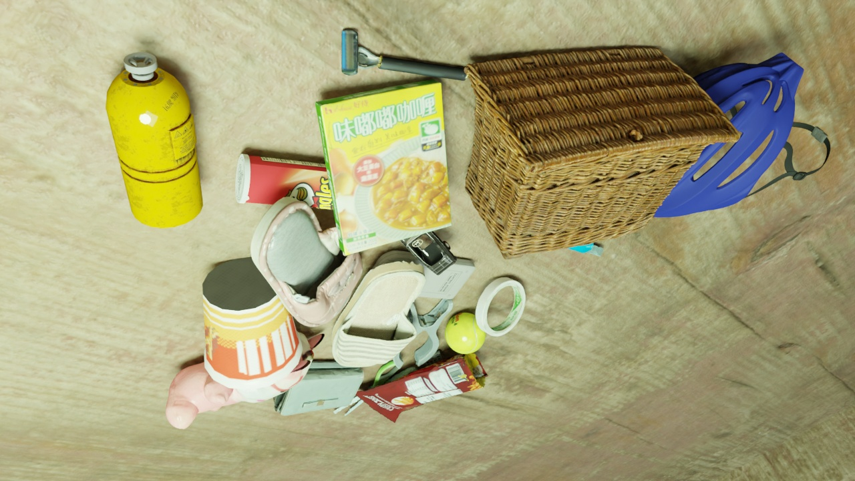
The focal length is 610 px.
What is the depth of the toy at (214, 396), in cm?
86.0
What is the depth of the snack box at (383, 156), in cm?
66.1
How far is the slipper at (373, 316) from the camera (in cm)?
88.1
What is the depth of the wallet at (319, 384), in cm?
98.6
